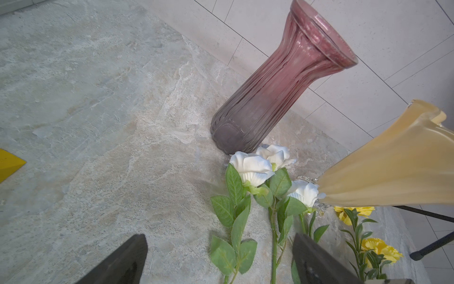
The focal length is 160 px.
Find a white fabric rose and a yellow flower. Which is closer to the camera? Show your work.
White fabric rose: pixel (254, 168), depth ≈ 25.3 cm
Yellow flower: pixel (376, 244), depth ≈ 33.3 cm
Depths: 25.3 < 33.3
Closer to the camera: white fabric rose
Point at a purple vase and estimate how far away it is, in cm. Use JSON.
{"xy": [312, 53], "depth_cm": 16.2}
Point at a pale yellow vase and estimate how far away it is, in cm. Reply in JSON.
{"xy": [399, 170], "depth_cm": 20.8}
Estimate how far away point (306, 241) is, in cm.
8.2
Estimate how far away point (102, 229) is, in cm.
17.7
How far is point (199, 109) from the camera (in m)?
0.327
